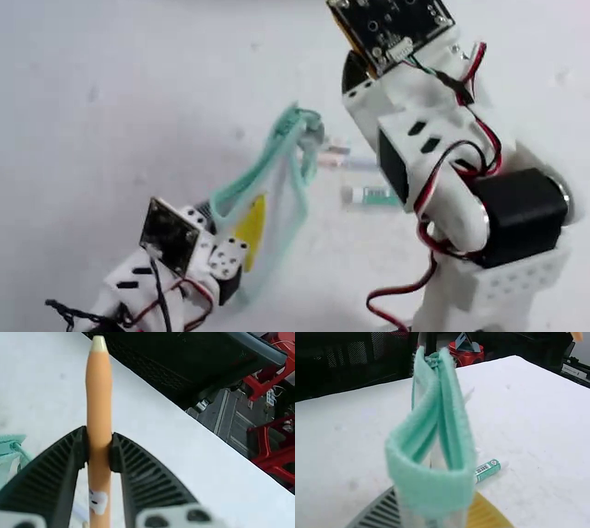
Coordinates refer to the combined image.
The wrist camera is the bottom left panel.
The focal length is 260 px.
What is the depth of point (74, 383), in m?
0.477
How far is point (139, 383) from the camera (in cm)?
53.9
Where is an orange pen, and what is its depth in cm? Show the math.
Pixel: (99, 389)
Endpoints: (88, 437), (111, 437)
Size in pixels = 111 - 88 = 23 px
True size ~ 1.2 cm
Depth = focal length * true size / size in pixels = 260 * 1.2 / 23 = 13.6 cm
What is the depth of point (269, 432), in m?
1.743
